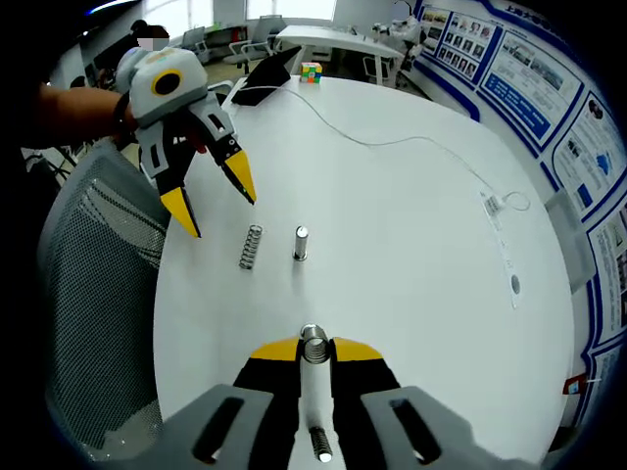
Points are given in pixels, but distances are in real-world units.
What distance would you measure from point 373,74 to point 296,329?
2.40 m

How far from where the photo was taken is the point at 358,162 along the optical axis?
1.058ft

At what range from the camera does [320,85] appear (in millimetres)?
470

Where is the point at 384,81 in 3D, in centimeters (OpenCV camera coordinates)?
(77.1, -183.3, 175.2)

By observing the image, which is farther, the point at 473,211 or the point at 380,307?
the point at 473,211

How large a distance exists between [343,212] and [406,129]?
1.031 feet

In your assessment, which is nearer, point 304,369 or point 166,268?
point 304,369

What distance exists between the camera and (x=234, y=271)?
0.22 meters

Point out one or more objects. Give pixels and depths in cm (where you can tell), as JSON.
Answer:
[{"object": "loose spring", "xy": [252, 248], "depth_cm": 23.2}, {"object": "mesh chair", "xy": [99, 295]}]

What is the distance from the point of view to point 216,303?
0.663ft

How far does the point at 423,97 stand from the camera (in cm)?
239.9

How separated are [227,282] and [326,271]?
114 millimetres

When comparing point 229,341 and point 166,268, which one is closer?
point 229,341

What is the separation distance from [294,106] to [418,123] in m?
0.32

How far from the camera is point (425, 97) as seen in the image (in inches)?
95.39

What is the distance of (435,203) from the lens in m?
0.30

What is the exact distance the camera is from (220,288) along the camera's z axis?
0.690 feet

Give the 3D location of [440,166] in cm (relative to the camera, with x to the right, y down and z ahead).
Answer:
(25.8, -15.6, 35.7)
